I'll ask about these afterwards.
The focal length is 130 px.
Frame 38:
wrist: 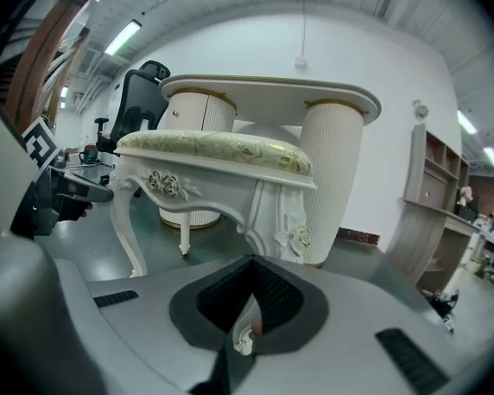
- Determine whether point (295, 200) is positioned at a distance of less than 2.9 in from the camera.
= nope
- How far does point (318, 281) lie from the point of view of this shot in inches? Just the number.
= 2.6
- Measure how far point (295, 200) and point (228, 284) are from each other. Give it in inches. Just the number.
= 3.6
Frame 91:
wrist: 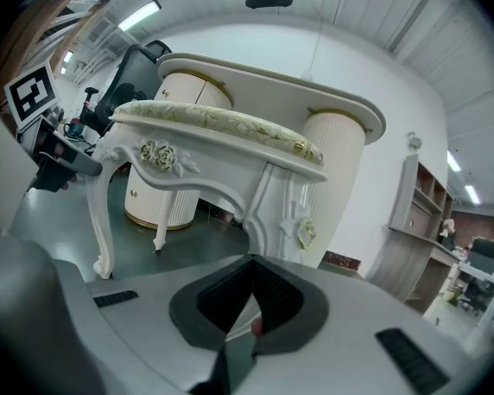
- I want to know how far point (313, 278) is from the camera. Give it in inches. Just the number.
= 2.8
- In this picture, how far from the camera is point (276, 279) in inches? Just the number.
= 3.0
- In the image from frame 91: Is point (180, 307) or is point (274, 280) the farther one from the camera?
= point (274, 280)
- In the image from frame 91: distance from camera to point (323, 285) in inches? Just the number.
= 2.4
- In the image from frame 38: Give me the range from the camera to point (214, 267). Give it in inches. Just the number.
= 3.4
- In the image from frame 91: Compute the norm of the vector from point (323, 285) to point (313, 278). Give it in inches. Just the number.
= 0.4
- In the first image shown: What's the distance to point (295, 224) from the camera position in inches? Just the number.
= 4.8
